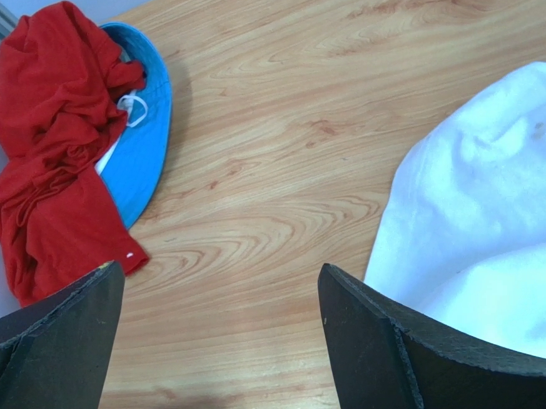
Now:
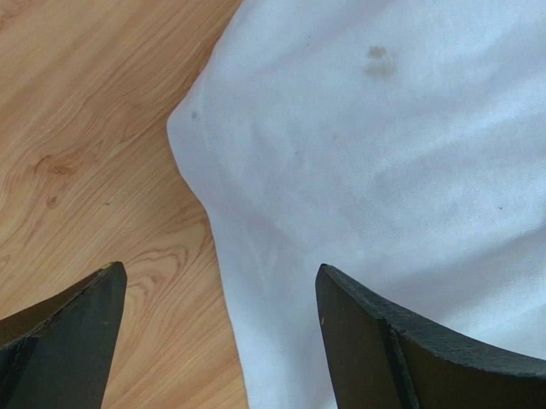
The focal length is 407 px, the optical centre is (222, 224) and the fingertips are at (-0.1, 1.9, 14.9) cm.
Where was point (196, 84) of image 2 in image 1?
[440, 121]
